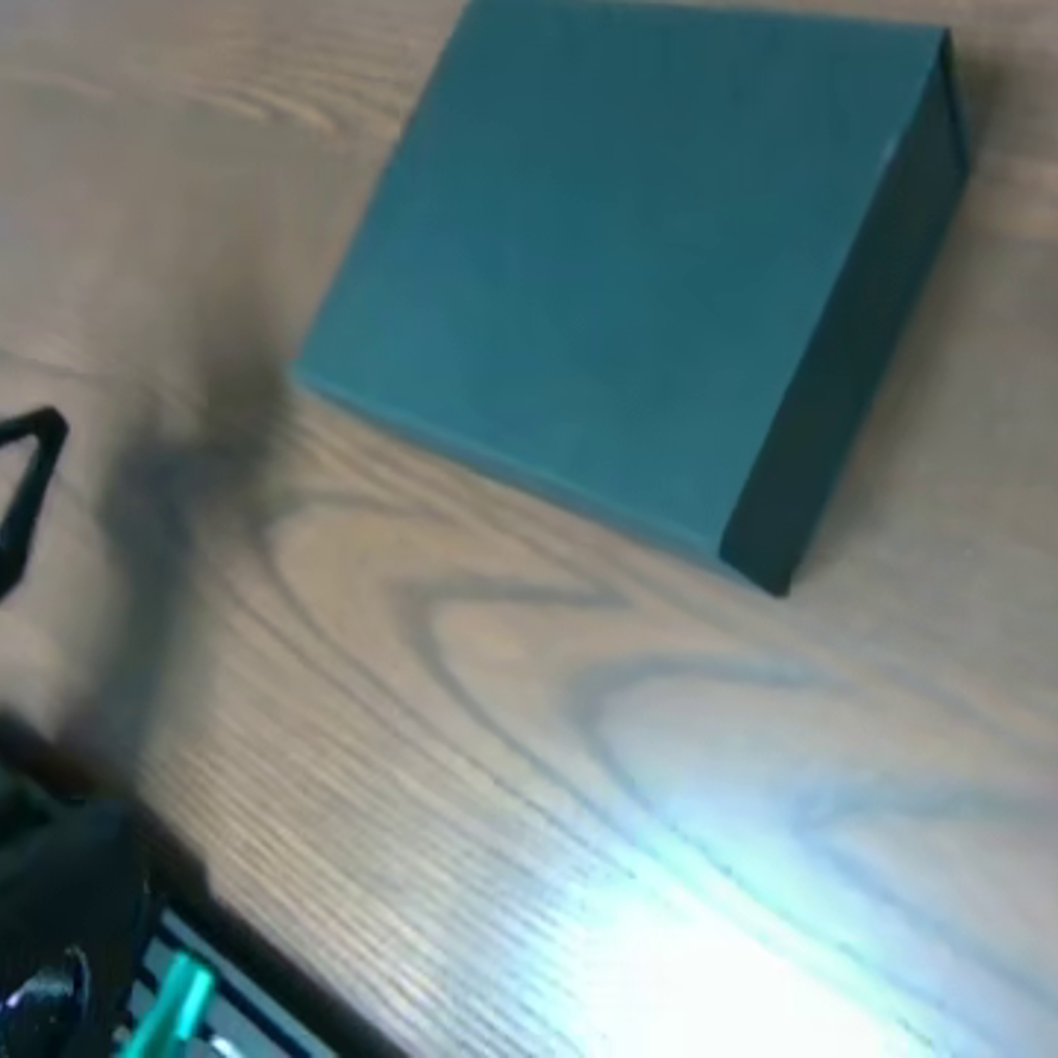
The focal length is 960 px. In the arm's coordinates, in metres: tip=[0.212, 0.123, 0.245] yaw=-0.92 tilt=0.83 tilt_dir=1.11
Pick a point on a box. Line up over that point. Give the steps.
Box: at (624, 289)
Going straight down, the gripper lands at: (932, 837)
Error right in the image: about -0.072 m
Error up in the image: about 0.176 m
Image right, in the arm's axes = (cos(yaw), sin(yaw)) = (cos(-0.92), sin(-0.92)) = (0.606, -0.796)
Image up, in the arm's axes = (-sin(yaw), cos(yaw)) = (0.796, 0.606)
Move = error right * image right + error up * image up = -0.072 * (0.606, -0.796) + 0.176 * (0.796, 0.606) = (0.096, 0.164) m
New position = tip + move = (0.212, 0.123) + (0.096, 0.164) = (0.308, 0.287) m
Length of the move = sqrt(0.096^2 + 0.164^2) = 0.190 m
Lined up before the move (within 0.02 m)? 0.190 >= 0.02, so no
